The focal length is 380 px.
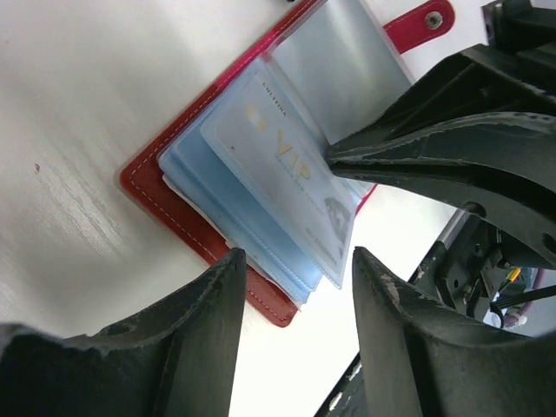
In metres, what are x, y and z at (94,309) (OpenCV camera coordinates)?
(-0.065, 0.036, 0.138)

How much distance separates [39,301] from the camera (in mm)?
128

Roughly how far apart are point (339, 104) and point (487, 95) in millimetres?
72

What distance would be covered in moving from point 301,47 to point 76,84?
0.104 metres

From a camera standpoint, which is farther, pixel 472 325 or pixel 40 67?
pixel 40 67

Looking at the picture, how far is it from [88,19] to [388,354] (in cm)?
14.6

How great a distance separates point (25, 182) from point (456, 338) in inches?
5.21

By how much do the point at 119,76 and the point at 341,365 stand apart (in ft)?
0.594

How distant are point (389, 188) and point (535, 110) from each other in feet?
0.423

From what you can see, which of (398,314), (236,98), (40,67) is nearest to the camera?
(398,314)

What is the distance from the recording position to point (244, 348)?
0.571 feet

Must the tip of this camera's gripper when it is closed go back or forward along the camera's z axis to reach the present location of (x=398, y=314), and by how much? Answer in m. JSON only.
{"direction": "back", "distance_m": 0.068}

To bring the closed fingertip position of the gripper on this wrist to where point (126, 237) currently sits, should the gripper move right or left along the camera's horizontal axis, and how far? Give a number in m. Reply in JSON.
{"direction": "left", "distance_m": 0.065}

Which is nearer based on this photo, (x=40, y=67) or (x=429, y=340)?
(x=429, y=340)

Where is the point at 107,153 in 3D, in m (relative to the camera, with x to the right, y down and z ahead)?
(-0.062, -0.020, 0.140)

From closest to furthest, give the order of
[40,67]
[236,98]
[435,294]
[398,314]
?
[398,314] → [40,67] → [236,98] → [435,294]

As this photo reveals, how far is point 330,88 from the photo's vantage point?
0.631 feet

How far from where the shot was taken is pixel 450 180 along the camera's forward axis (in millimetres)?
143

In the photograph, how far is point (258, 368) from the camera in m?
0.178

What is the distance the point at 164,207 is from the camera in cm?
15.0

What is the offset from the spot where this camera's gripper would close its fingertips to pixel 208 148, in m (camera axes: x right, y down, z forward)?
(-0.035, -0.043, 0.002)

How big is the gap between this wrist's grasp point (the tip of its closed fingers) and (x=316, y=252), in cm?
3.4

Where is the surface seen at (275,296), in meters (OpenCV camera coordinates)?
(-0.001, 0.043, 0.183)

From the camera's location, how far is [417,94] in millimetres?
175

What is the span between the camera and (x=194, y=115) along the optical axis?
159mm

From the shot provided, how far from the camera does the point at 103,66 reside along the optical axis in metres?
0.139

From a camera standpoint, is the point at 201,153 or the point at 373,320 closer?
the point at 373,320
